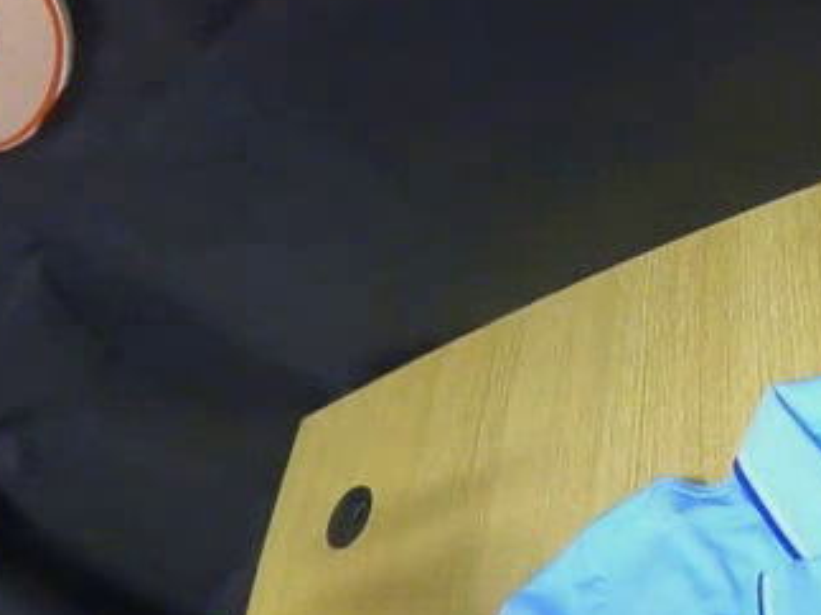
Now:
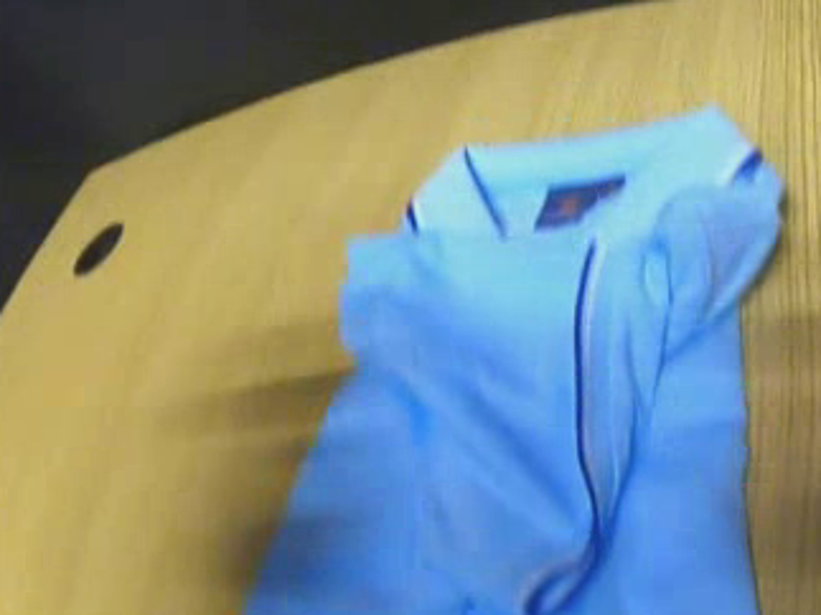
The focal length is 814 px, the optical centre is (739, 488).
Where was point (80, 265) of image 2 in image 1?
[331, 536]
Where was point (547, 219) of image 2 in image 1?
out of view
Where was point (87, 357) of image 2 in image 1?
out of view
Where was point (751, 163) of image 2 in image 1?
out of view
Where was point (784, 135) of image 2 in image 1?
out of view
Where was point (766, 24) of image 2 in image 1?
out of view
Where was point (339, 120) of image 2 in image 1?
[588, 344]
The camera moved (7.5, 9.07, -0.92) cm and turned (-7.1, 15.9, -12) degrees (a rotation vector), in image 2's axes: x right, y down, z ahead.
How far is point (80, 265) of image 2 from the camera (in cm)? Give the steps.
In image 1: (331, 536)
Lens distortion: too large to triangulate
Depth ~ 47.8 cm
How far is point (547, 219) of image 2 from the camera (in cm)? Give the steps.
In image 1: out of view, so can't triangulate
Depth ~ 35.6 cm
